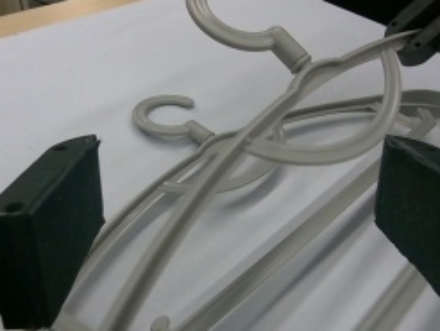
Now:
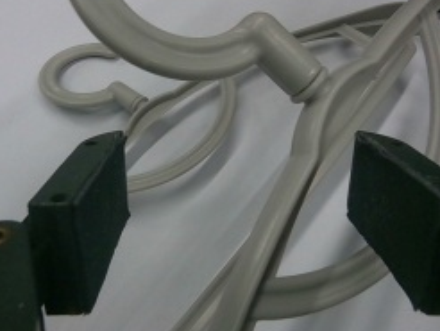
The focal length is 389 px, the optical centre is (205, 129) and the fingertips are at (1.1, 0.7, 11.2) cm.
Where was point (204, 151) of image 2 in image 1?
[257, 174]
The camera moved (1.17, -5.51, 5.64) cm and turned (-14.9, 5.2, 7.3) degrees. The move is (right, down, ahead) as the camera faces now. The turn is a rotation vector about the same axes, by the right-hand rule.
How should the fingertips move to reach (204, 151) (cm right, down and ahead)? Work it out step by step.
Match in image 1: (257, 174)
Lens distortion: small
Without the rotation = (257, 174) rotated by (14.9, -5.2, -7.3) degrees = (220, 68)
Parallax in y = 68 − 151 = -83 px
Pixels from centre = 68 − 129 = -61 px
Depth = (focal length × move down − pixels from centre × move ahead) / parallax = (389 × (-5.51) − (-61) × 5.64) / (-83) = (-2143.39 − (-344.04)) / (-83) = -1799.35 / (-83) = 21.7 cm
Right of the camera = (x − centre x) × depth / focal length = (204 − 205) × 21.7 / 389 = -0.1 cm
Down from the camera = (y − centre y) × depth / focal length = (151 − 129) × 21.7 / 389 = 1.2 cm
From the fingertips = (right, down, depth) − fingertips = (-0.1, 1.2, 21.7) − (1.1, 0.7, 11.2) = (-1.2, 0.5, 10.5) cm
If I closed now, would that point be between the fingertips? no
